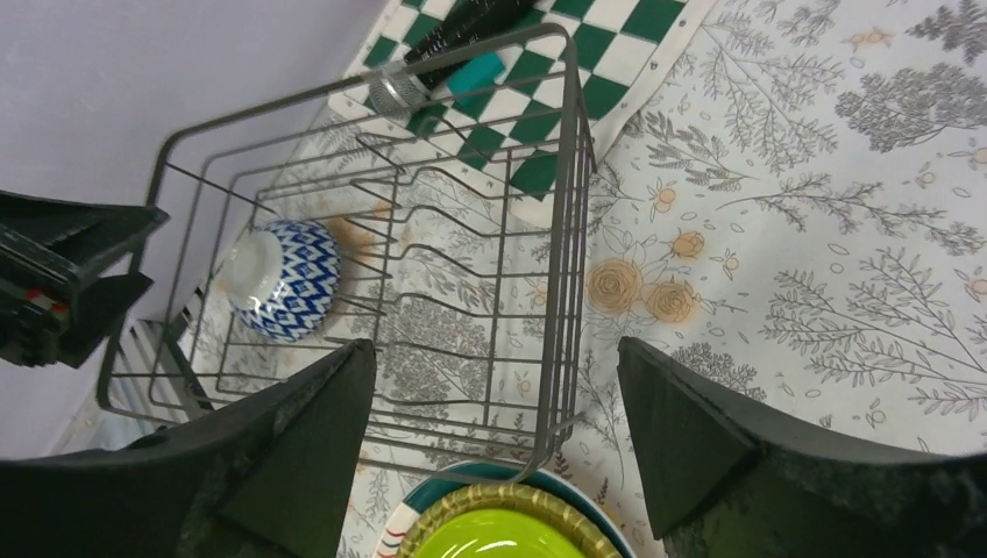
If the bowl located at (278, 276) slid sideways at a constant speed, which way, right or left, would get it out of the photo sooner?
left
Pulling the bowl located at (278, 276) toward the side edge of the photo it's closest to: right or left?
left
